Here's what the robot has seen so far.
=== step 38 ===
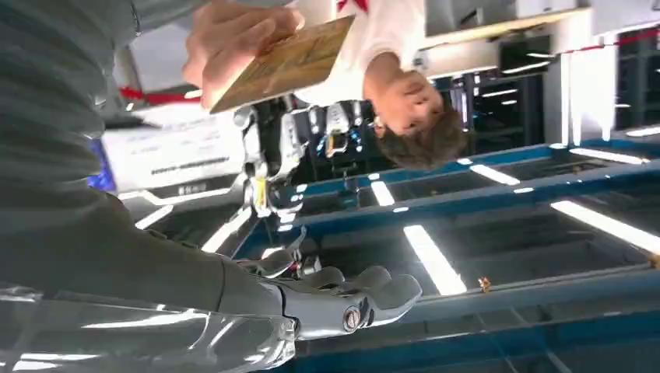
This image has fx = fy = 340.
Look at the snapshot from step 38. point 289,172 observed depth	209 cm.
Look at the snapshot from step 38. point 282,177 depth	215 cm.
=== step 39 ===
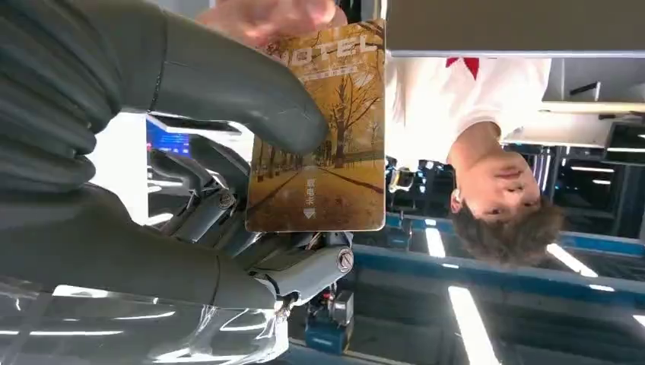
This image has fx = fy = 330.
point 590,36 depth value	14 cm.
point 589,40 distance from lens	14 cm.
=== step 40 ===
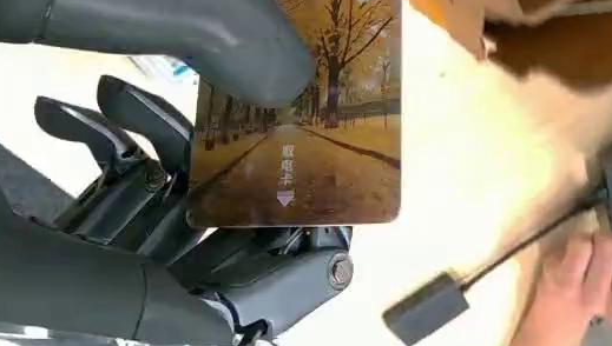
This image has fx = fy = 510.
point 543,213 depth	44 cm.
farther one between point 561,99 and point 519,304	Point 519,304.
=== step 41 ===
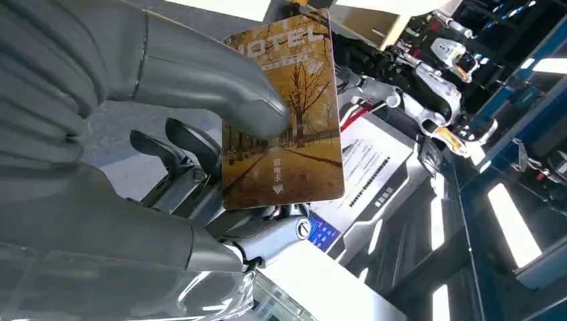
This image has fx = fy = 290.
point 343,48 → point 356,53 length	10 cm.
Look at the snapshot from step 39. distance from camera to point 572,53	15 cm.
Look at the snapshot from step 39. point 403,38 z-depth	16 cm.
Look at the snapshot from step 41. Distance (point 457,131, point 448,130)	6 cm.
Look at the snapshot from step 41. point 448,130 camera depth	193 cm.
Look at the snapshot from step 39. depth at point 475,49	15 cm.
